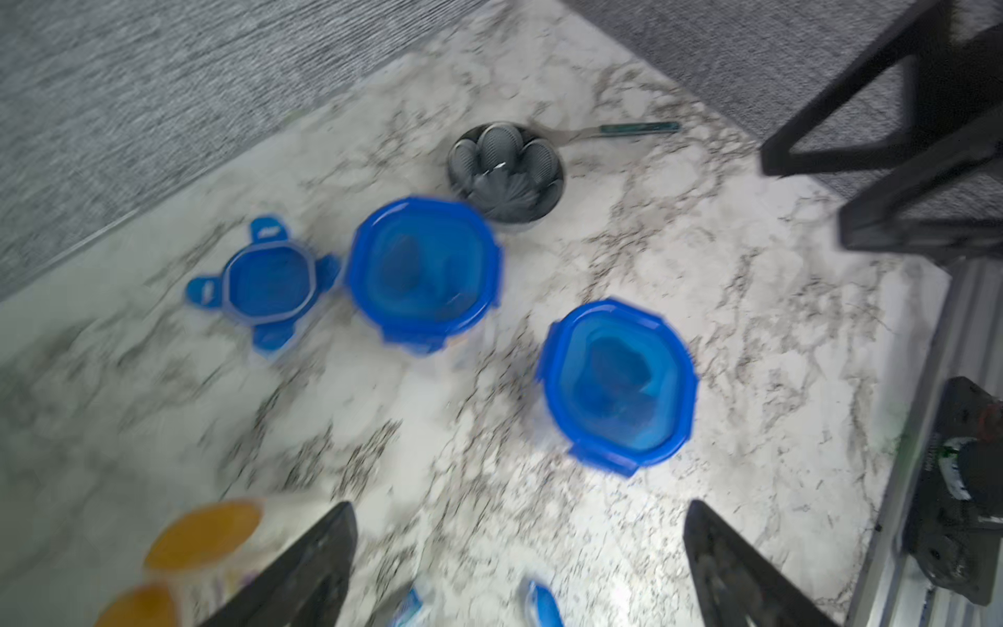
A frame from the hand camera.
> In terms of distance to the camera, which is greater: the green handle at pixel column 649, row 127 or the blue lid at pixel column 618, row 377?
The green handle
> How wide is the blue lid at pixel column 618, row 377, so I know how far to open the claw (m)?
0.078 meters
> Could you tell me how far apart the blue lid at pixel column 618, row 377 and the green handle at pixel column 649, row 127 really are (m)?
0.381 meters
